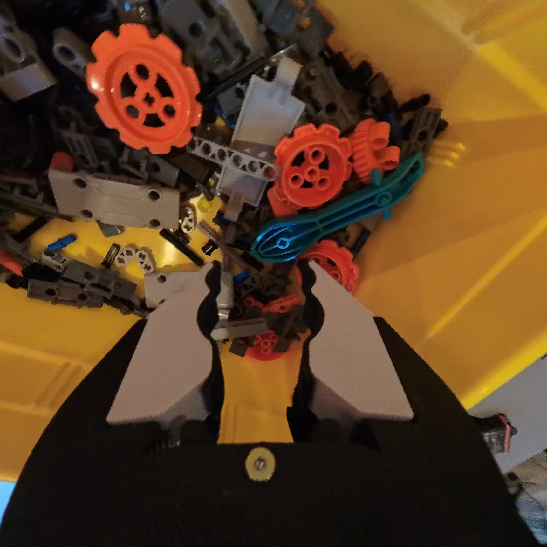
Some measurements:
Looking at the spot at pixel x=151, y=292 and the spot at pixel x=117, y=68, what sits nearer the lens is the spot at pixel x=117, y=68.
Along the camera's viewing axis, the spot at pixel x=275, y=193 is 13.3 cm out.
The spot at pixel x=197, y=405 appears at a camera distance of 6.7 cm.
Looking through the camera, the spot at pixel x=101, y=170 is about 12.4 cm away.
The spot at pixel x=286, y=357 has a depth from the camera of 19.8 cm.
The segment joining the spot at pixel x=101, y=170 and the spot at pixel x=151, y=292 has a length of 7.3 cm.
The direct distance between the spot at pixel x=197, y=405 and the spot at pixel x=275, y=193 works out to 10.3 cm.
